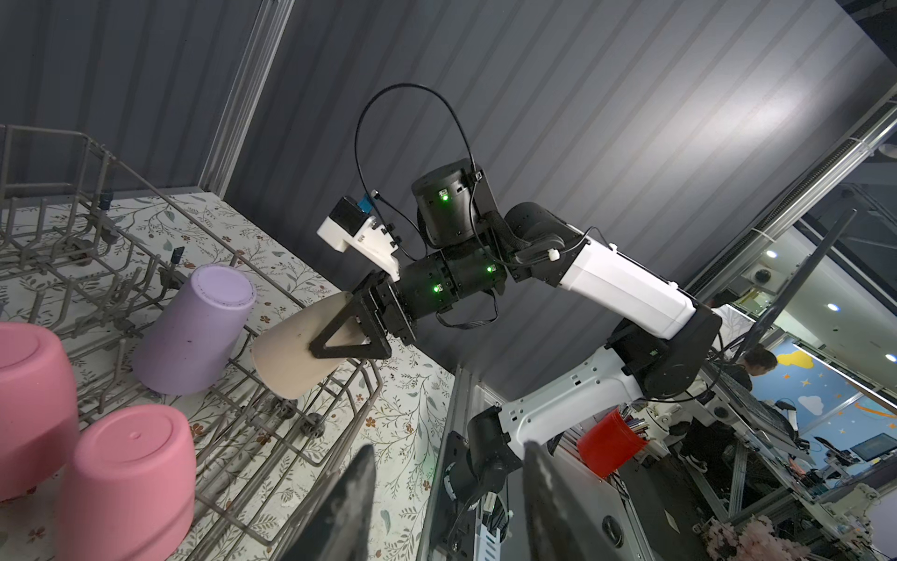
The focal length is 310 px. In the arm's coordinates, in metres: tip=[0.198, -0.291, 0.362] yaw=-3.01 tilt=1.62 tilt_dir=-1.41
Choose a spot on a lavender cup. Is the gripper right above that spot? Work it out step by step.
Lavender cup: pixel (182, 353)
Going straight down, the gripper lands: below the picture
Offset right in the picture ≈ -0.170 m
Offset up in the picture ≈ 0.204 m
Picture right, in the arm's axes = (cos(yaw), sin(yaw)) = (cos(-3.01), sin(-3.01)) = (-0.991, -0.131)
Picture up, in the arm's axes = (-sin(yaw), cos(yaw)) = (0.131, -0.991)
Move = offset right * picture right + offset up * picture up = -0.170 * (-0.991, -0.131) + 0.204 * (0.131, -0.991) = (0.195, -0.180) m
Target = tip + move = (0.198, -0.291) + (0.195, -0.180) = (0.393, -0.471) m
Distance to move = sqrt(0.195^2 + (-0.180)^2) = 0.265 m
Lined up (within 0.02 m)? 0.265 >= 0.02, so no
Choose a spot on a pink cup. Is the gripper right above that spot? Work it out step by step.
Pink cup: pixel (129, 482)
Going straight down, the gripper lands: below the picture
Offset right in the picture ≈ -0.115 m
Offset up in the picture ≈ 0.074 m
Picture right, in the arm's axes = (cos(yaw), sin(yaw)) = (cos(-3.01), sin(-3.01)) = (-0.991, -0.131)
Picture up, in the arm's axes = (-sin(yaw), cos(yaw)) = (0.131, -0.991)
Move = offset right * picture right + offset up * picture up = -0.115 * (-0.991, -0.131) + 0.074 * (0.131, -0.991) = (0.124, -0.058) m
Target = tip + move = (0.198, -0.291) + (0.124, -0.058) = (0.322, -0.349) m
Distance to move = sqrt(0.124^2 + (-0.058)^2) = 0.137 m
Lined up (within 0.02 m)? 0.137 >= 0.02, so no
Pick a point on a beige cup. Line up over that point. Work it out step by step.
Beige cup: pixel (291, 370)
Going straight down, the gripper lands: below the picture
Offset right in the picture ≈ -0.067 m
Offset up in the picture ≈ 0.193 m
Picture right, in the arm's axes = (cos(yaw), sin(yaw)) = (cos(-3.01), sin(-3.01)) = (-0.991, -0.131)
Picture up, in the arm's axes = (-sin(yaw), cos(yaw)) = (0.131, -0.991)
Move = offset right * picture right + offset up * picture up = -0.067 * (-0.991, -0.131) + 0.193 * (0.131, -0.991) = (0.092, -0.182) m
Target = tip + move = (0.198, -0.291) + (0.092, -0.182) = (0.290, -0.473) m
Distance to move = sqrt(0.092^2 + (-0.182)^2) = 0.204 m
Lined up to begin with (within 0.02 m)? 0.204 >= 0.02, so no
